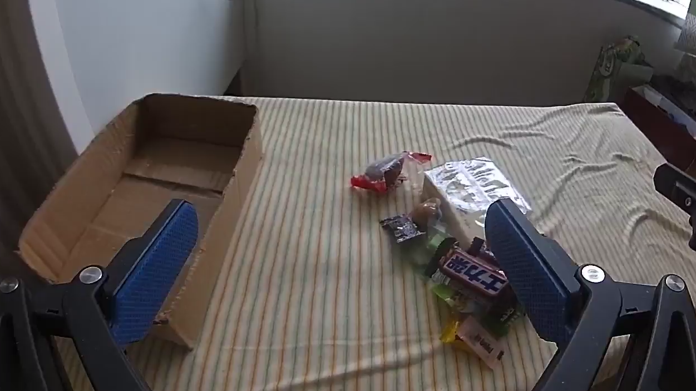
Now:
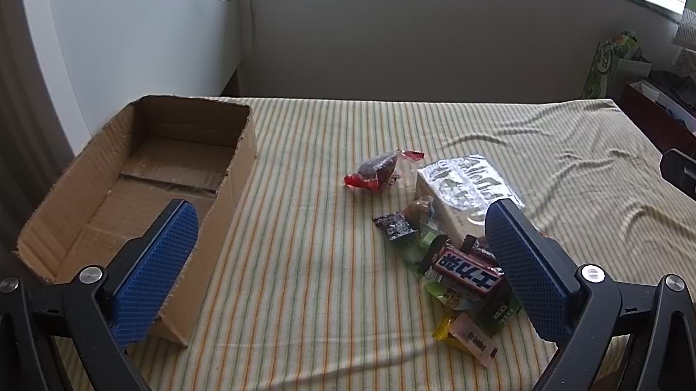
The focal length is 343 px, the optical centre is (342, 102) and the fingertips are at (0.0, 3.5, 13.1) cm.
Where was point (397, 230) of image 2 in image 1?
[404, 233]
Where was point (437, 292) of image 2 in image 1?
[444, 294]
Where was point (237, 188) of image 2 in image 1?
[243, 189]
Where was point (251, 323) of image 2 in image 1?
[257, 326]
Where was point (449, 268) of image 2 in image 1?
[457, 271]
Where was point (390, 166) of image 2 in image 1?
[397, 167]
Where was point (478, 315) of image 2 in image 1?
[484, 318]
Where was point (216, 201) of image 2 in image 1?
[223, 202]
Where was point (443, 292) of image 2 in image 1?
[450, 294]
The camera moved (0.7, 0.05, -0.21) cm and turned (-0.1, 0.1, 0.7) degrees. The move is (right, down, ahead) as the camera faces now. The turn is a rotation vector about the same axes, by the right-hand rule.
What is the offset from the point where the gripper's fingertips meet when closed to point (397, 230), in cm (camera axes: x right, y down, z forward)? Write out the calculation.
Same point in image 1: (404, 233)
Lens distortion: small
Without the rotation = (404, 233) rotated by (0.1, -0.1, -0.7) degrees = (405, 232)
Disparity in x = 405 - 397 = 8 px, too small to triangulate
Depth by eye: about 29.0 cm
Right of the camera: about 4.9 cm
Down from the camera: about 11.5 cm
Offset = (right, down, depth) - fingertips = (4.9, 11.5, 29.0) - (0.0, 3.5, 13.1) = (4.9, 8.0, 15.9) cm
Between the fingers? no
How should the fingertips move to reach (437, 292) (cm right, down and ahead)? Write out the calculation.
Same point in image 1: (444, 294)
Lens distortion: too large to triangulate
Depth by eye: about 23.5 cm
Right of the camera: about 7.6 cm
Down from the camera: about 15.1 cm
Offset = (right, down, depth) - fingertips = (7.6, 15.1, 23.5) - (0.0, 3.5, 13.1) = (7.6, 11.6, 10.4) cm
Between the fingers? no
